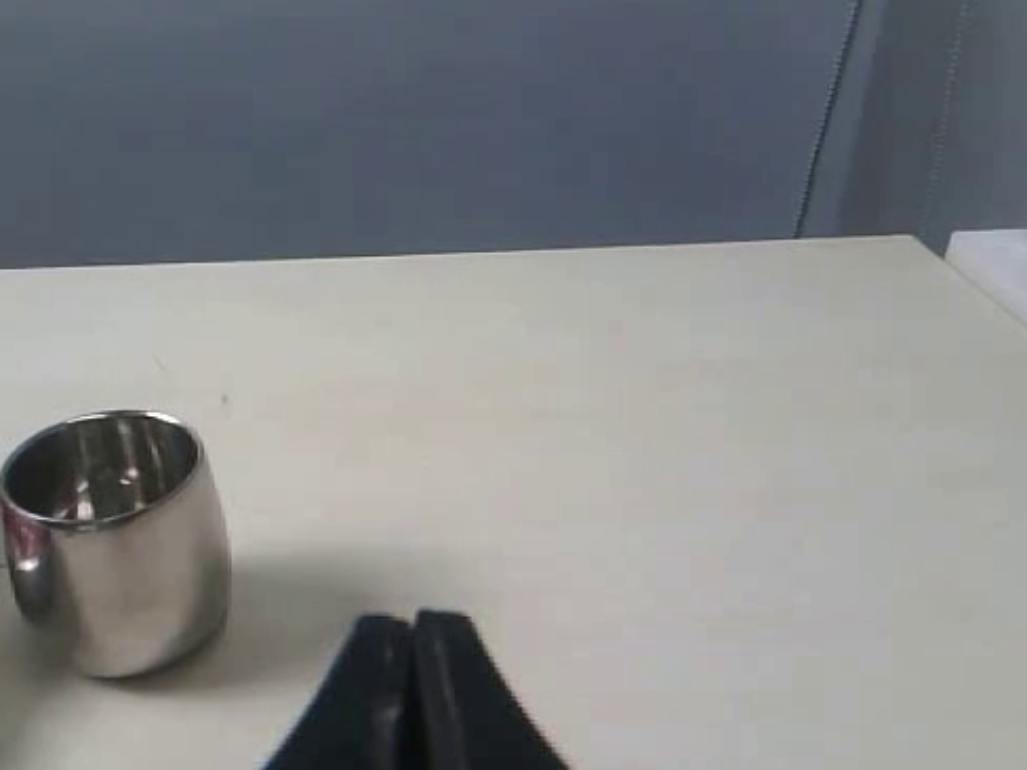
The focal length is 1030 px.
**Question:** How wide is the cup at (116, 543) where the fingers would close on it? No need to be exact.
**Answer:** 7 centimeters

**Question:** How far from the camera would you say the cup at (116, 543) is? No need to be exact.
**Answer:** 33 centimeters

